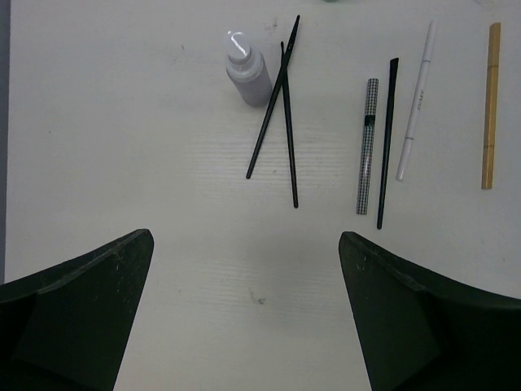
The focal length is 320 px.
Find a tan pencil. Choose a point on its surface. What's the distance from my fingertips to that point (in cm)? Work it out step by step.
Where the fingertips would meet: pixel (245, 236), depth ≈ 14.9 cm
Tan pencil: pixel (490, 107), depth ≈ 28.9 cm
Ahead = object depth − fingertip depth = 28.9 − 14.9 = 14.0 cm
Right of the fingertips ≈ 22.0 cm
Down from the fingertips ≈ -10.3 cm
Total distance = √(ahead² + right² + down²) = √(14.0² + 22.0² + (-10.3)²) = 28.0 cm
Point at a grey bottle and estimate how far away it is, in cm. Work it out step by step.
Position in the image: (246, 73)
Edges: (227, 74), (264, 63)
Size in pixels = √((264 − 227)² + (74 − 63)²) = 39 px
Actual size ≈ 2.9 cm
Depth = focal length × actual size ÷ size in pixels = 320 × 2.9 ÷ 39 = 23.8 cm
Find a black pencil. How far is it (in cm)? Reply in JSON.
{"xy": [387, 142], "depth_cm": 30.1}
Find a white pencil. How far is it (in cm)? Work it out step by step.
Position in the image: (417, 101)
Edges: (400, 180), (434, 23)
Size in pixels = √((434 − 400)² + (180 − 23)²) = 161 px
Actual size ≈ 15.1 cm
Depth = focal length × actual size ÷ size in pixels = 320 × 15.1 ÷ 161 = 30.0 cm
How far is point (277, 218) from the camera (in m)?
0.314
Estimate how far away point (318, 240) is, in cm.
31.0
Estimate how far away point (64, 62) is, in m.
0.334
